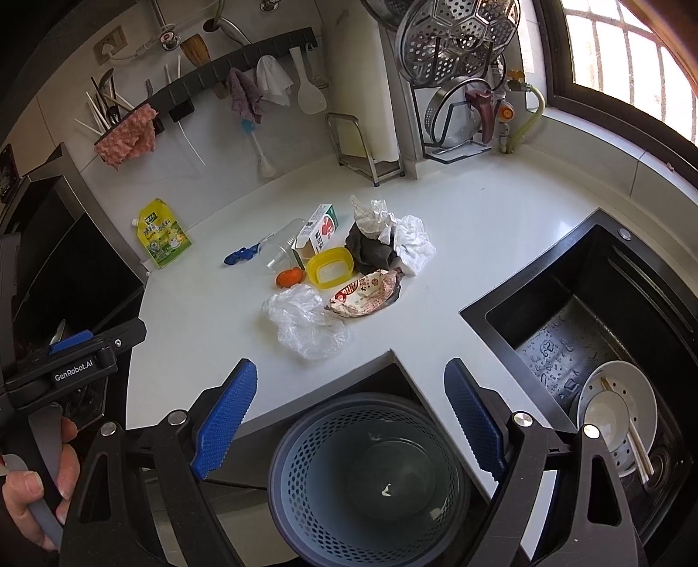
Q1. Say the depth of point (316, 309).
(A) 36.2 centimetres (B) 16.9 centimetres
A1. A

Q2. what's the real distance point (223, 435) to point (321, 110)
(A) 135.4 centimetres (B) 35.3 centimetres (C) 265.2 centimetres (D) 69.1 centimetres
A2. D

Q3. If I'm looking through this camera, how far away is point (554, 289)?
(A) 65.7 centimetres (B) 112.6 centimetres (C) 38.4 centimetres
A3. C

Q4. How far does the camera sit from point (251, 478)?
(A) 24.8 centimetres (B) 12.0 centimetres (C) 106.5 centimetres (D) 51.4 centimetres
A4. D

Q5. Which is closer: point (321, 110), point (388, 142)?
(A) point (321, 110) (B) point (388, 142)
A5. B

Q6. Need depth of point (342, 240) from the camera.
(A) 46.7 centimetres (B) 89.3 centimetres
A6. A

